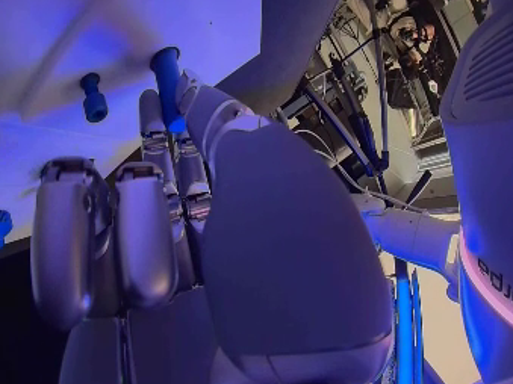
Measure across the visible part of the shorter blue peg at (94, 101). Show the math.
True span ≈ 2.4 cm
Edges: (91, 72), (97, 123)
Apparent span = √((97 − 91)² + (123 − 72)²) = 51 px
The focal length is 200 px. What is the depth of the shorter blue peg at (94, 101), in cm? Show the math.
Distance = focal length × true span ÷ apparent span = 200 × 2.4 ÷ 51 = 9.4 cm
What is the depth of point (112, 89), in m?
0.121
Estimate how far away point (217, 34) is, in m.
0.150
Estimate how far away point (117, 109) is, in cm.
14.4
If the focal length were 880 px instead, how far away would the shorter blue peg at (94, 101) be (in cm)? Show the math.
Distance = focal length × true span ÷ apparent span = 880 × 2.4 ÷ 51 = 41.4 cm
